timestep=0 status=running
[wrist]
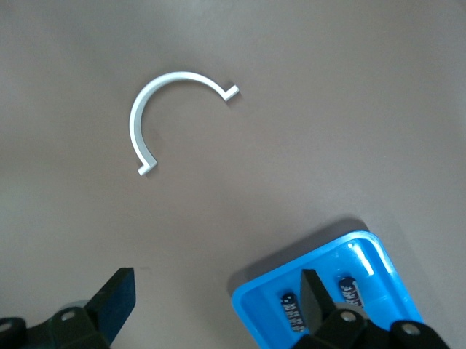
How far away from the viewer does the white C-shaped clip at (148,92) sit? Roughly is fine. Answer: 42 cm
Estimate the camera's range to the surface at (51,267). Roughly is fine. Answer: 52 cm
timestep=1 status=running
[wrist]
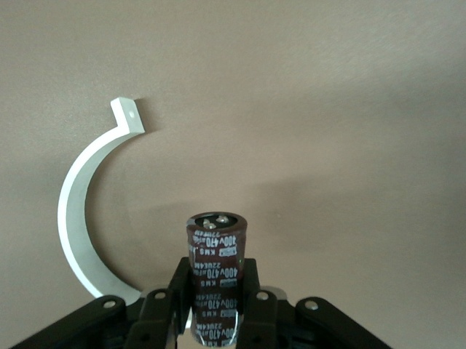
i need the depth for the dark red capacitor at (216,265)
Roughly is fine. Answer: 13 cm
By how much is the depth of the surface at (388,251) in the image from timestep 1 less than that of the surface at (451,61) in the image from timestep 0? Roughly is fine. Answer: 16 cm
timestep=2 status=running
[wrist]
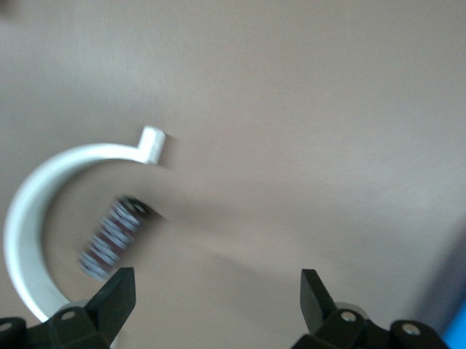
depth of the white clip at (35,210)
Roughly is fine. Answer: 23 cm
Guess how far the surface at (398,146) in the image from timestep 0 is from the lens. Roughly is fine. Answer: 43 cm
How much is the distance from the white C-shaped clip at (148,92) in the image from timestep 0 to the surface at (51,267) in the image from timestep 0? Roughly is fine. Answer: 38 cm
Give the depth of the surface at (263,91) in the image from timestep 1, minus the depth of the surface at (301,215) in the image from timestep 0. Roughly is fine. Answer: -26 cm
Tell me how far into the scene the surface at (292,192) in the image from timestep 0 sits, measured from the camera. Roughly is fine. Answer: 46 cm
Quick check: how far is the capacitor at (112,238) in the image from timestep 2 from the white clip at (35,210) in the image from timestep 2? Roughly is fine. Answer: 8 cm
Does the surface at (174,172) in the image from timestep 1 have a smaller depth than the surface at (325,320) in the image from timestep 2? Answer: No
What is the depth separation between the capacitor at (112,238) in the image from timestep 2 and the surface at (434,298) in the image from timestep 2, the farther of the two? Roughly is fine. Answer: 3 cm
